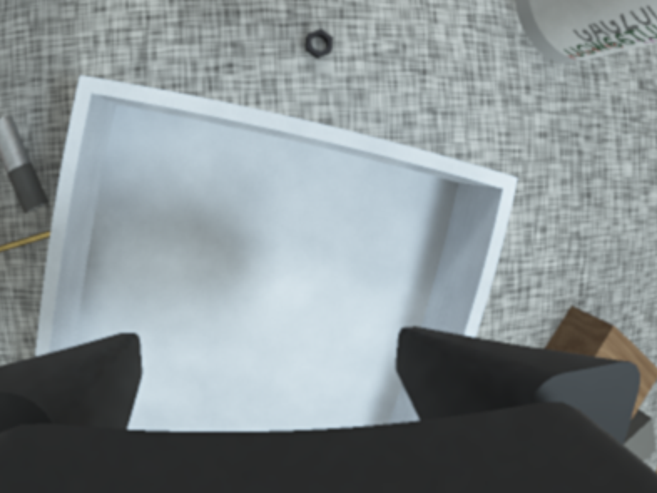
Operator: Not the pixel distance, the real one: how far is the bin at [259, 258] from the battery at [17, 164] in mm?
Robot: Around 132 millimeters.
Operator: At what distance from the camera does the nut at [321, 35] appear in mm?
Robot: Around 236 millimeters.
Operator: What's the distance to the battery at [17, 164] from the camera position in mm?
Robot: Around 208 millimeters.
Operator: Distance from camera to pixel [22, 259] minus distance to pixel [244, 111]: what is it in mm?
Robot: Around 38 millimeters.
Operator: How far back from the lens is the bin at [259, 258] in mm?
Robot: Around 251 millimeters.
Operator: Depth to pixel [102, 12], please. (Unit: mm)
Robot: Around 215 millimeters.
